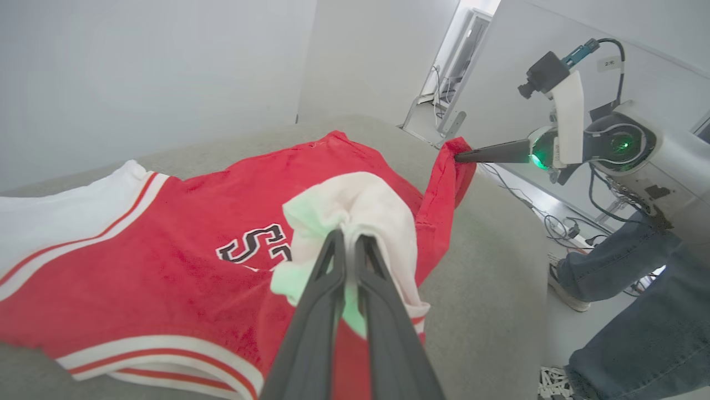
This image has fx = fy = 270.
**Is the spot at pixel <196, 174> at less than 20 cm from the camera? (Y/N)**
N

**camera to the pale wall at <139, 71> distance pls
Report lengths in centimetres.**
Its depth is about 39.9 cm.

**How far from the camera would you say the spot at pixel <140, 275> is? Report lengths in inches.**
7.7 in or so.

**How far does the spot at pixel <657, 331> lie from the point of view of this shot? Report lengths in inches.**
I'd say 19.1 in.

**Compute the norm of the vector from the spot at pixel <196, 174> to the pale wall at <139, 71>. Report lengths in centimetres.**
Just about 24.8 cm.

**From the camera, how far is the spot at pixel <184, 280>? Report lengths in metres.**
Approximately 0.204 m.

